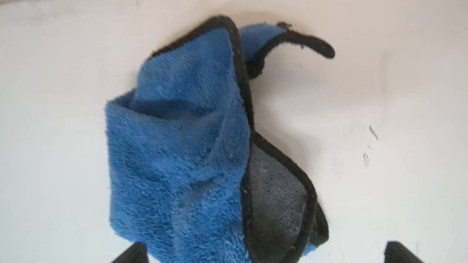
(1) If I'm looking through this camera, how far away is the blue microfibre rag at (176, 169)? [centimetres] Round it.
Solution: 16 cm
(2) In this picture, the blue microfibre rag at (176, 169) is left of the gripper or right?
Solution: left
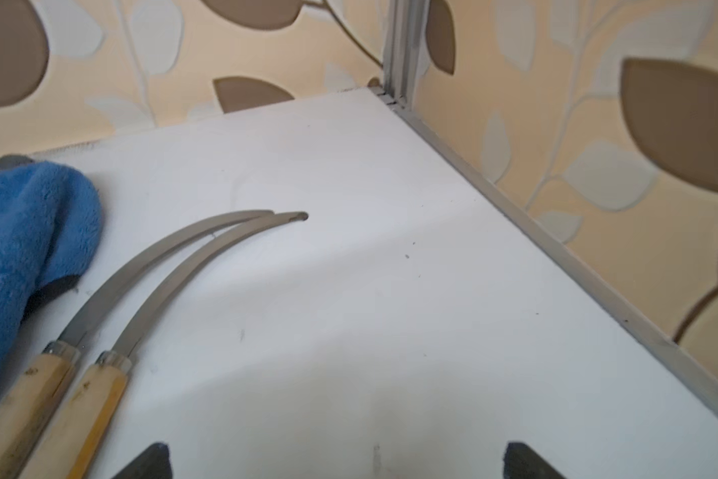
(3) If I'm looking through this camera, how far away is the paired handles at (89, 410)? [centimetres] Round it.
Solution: 17 cm
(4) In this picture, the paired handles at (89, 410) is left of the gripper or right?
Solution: left
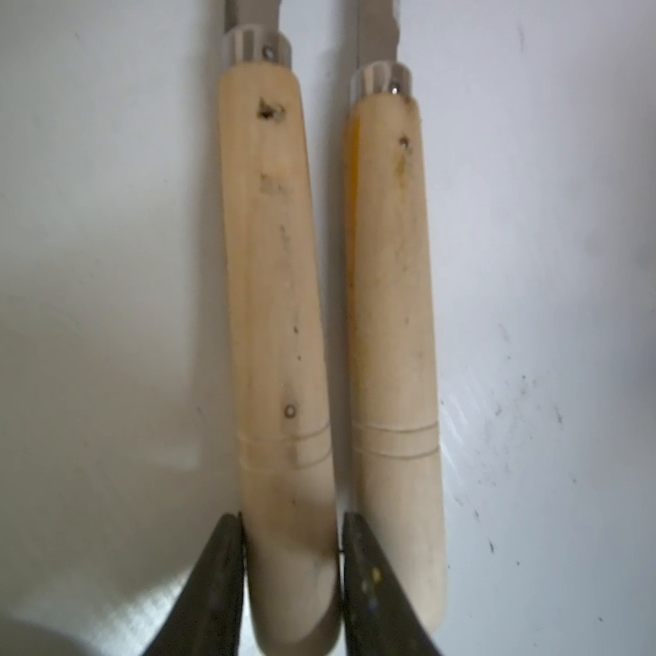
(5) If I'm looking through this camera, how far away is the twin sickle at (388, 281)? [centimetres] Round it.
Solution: 9 cm
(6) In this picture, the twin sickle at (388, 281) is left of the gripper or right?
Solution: right
